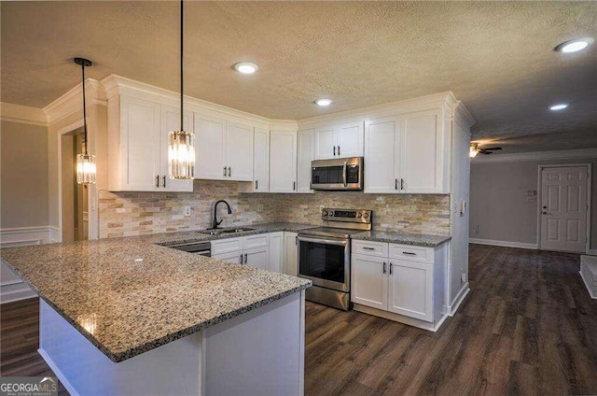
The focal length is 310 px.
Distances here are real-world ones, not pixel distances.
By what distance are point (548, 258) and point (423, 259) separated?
5231 millimetres

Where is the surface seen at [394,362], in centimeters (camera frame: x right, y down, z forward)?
(76, 131, 248)

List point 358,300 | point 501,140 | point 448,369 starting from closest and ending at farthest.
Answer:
point 448,369
point 358,300
point 501,140

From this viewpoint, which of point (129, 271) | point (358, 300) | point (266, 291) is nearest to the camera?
point (266, 291)

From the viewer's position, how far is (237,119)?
392 centimetres

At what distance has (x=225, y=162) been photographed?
12.5ft

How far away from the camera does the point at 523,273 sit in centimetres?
527

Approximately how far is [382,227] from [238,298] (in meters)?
2.94

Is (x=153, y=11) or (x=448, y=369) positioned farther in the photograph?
(x=448, y=369)

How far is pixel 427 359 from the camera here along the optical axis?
2.54 metres

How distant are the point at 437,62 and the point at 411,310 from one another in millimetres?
2277

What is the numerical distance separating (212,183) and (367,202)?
204 cm

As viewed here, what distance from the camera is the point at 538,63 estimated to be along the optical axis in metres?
2.38

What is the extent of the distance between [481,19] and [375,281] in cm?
249

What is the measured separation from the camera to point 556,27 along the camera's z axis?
186cm

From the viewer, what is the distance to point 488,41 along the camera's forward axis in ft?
6.69

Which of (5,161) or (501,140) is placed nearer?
(5,161)

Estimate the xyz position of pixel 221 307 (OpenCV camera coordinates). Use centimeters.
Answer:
(-30, 42, 120)

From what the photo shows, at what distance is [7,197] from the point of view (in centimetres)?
375

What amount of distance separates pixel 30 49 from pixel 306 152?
2954mm

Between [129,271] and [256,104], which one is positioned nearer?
[129,271]

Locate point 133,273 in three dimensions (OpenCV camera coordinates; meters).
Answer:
(-0.90, 0.41, 1.70)

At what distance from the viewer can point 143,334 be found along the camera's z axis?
0.98 metres
